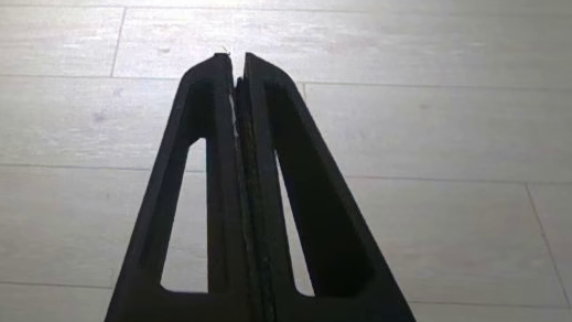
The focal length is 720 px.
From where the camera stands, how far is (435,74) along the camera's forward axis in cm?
120.5

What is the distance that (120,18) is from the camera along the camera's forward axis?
1.246 m

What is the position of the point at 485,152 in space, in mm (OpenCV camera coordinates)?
(282, -16, 1095)

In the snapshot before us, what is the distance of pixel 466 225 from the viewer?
100.5cm

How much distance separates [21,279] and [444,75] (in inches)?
28.82

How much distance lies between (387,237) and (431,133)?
214mm

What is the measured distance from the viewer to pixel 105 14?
124.8cm

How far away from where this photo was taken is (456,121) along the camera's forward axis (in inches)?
44.59

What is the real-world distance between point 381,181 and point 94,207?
403 mm

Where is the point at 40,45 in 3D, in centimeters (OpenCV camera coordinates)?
(-42.4, -20.0, 117.9)

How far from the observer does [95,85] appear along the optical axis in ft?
3.689

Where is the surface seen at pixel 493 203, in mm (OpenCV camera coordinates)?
(275, 54, 1032)

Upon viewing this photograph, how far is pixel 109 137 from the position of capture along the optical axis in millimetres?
1048

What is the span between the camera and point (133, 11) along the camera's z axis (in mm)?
1264

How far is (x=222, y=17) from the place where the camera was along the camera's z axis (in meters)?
1.271
